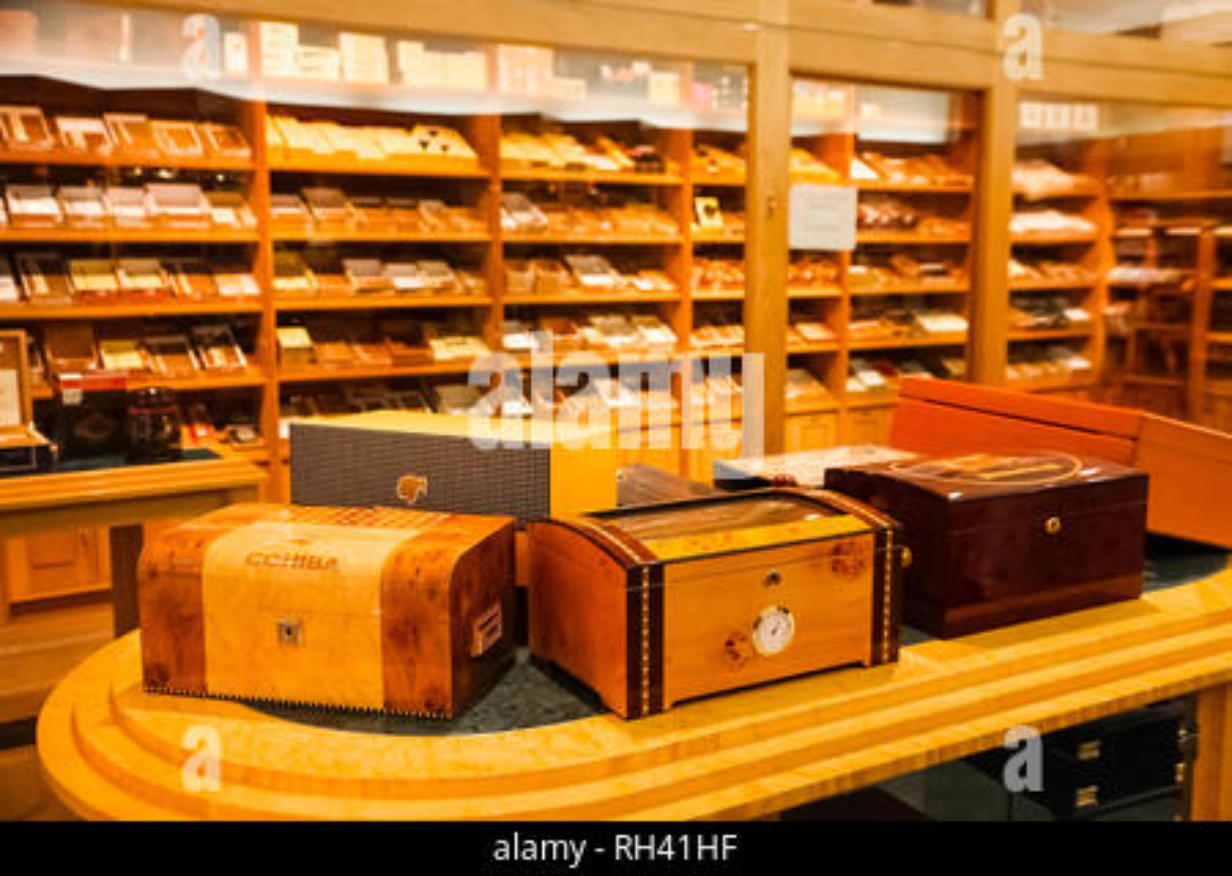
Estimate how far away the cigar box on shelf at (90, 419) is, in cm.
326.8
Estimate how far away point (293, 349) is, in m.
4.37
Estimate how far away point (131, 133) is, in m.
4.15
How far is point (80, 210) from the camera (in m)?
4.08
